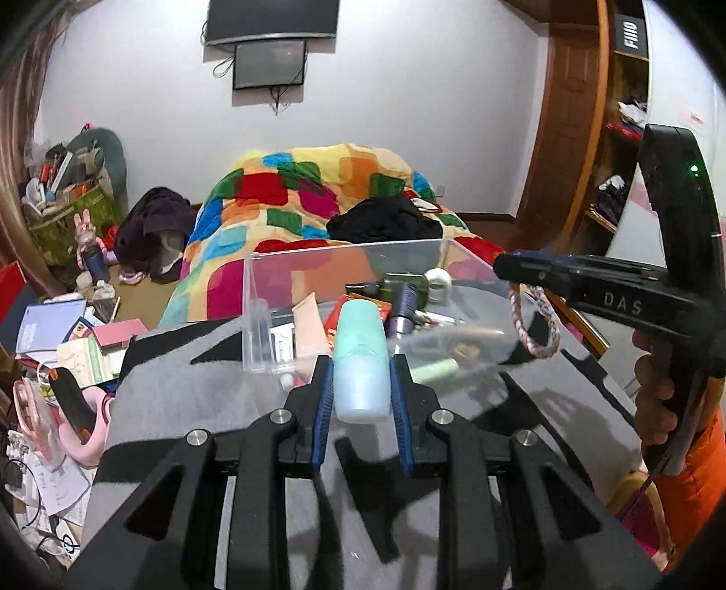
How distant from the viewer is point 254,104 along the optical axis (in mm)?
1240

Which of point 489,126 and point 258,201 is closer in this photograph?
point 258,201

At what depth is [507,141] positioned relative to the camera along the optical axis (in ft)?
6.027

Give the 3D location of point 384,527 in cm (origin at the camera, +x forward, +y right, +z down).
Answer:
(13.2, 1.4, 14.8)

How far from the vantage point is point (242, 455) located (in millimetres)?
60

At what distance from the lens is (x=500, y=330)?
228 mm

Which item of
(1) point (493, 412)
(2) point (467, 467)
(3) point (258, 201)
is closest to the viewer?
(2) point (467, 467)

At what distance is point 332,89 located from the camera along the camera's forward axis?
1.322 meters

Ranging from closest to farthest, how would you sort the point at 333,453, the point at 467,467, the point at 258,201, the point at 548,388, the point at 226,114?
the point at 467,467, the point at 333,453, the point at 548,388, the point at 258,201, the point at 226,114

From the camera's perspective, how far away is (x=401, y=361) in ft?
0.372

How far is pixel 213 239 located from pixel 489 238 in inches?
76.99

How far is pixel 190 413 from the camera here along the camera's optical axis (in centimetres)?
18.5

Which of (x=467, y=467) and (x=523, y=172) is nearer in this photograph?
(x=467, y=467)

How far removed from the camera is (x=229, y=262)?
492 millimetres

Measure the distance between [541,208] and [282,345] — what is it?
7.881ft

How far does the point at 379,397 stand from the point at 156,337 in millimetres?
282

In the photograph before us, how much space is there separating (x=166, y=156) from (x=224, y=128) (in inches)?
15.81

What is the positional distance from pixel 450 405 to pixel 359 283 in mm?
168

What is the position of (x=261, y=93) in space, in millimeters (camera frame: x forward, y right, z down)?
(1209, -577, -1140)

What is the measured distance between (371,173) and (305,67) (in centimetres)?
100.8

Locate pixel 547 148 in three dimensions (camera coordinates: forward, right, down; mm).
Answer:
(1670, 1487, -1182)

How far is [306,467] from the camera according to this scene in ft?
0.211

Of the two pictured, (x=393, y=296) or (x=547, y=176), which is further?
(x=547, y=176)
